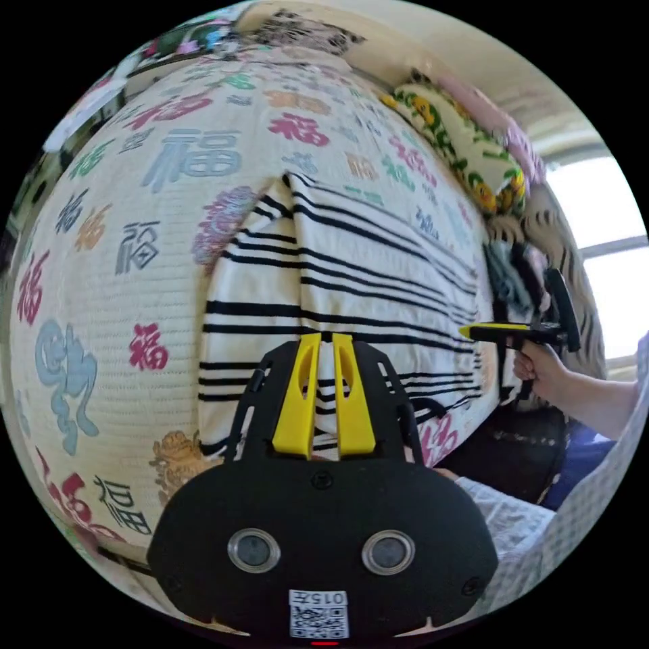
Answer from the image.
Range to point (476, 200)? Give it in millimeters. 696mm.
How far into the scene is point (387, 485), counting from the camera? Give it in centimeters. 4.3cm.
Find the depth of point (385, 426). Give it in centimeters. 6.7cm.
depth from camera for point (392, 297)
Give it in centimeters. 27.4cm.
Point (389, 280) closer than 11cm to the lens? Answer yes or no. No.
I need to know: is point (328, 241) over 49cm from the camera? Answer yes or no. No.
